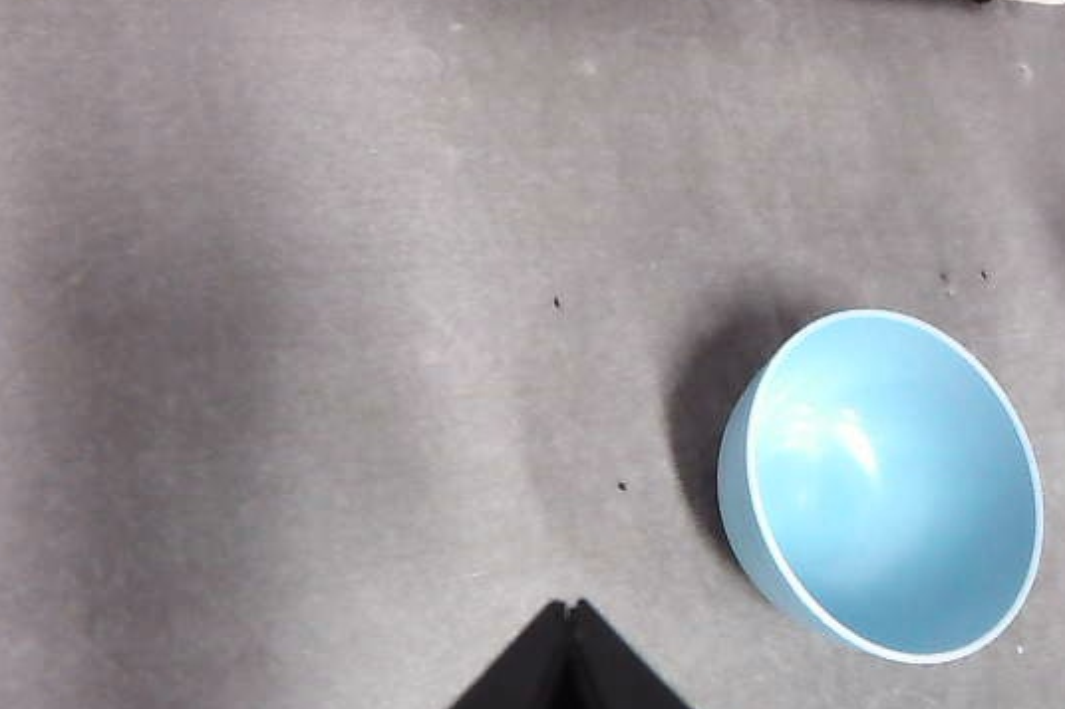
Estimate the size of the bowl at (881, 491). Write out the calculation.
Physical span ≈ 11.6 cm
Edge pixels: (737, 403), (1037, 563)
Apparent span = √((1037 - 737)² + (563 - 403)²) = 340 px
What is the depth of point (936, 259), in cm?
40.9
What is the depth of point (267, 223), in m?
0.304
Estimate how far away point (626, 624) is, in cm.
31.3
